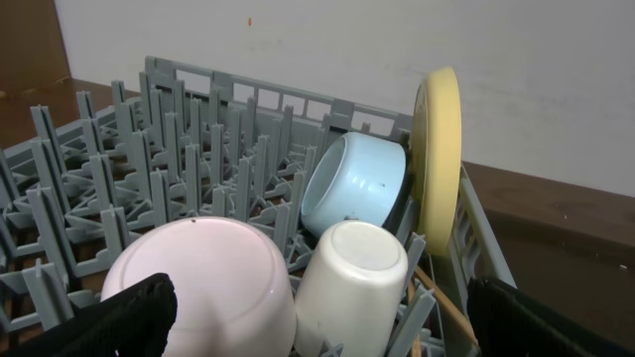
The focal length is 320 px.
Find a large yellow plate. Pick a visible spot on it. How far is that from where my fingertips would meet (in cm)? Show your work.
Where the fingertips would meet: at (316, 293), depth ~ 9.5 cm
Large yellow plate: at (435, 164), depth ~ 24.2 cm
Forward = object depth - fingertip depth = 24.2 - 9.5 = 14.7 cm
Right of the fingertips ~ 8.8 cm
Down from the fingertips ~ -4.5 cm
Straight-line distance = sqrt(forward**2 + right**2 + down**2) = sqrt(14.7**2 + 8.8**2 + (-4.5)**2) = 17.7 cm
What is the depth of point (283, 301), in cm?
18.6
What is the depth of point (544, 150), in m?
0.586
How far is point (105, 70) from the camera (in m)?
0.619
